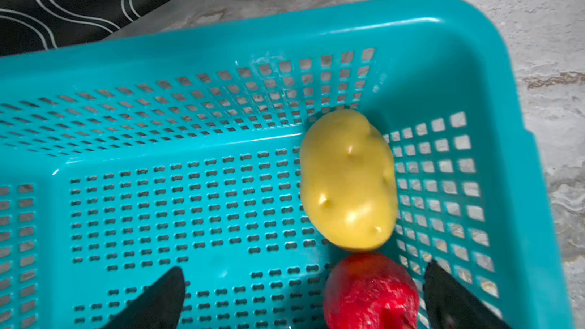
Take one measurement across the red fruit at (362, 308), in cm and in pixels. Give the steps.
True size ≈ 5.9 cm
Endpoints: (323, 306), (418, 311)
Size in pixels = sqrt((418 - 323)^2 + (311 - 306)^2) = 95 px
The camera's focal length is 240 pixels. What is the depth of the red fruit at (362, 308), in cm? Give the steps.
Distance = focal length * true size / size in pixels = 240 * 5.9 / 95 = 14.9 cm
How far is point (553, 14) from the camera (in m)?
0.207
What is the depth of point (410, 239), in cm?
16.7
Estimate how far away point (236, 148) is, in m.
0.208
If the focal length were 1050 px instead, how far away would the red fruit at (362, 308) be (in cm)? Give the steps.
Distance = focal length * true size / size in pixels = 1050 * 5.9 / 95 = 65.2 cm
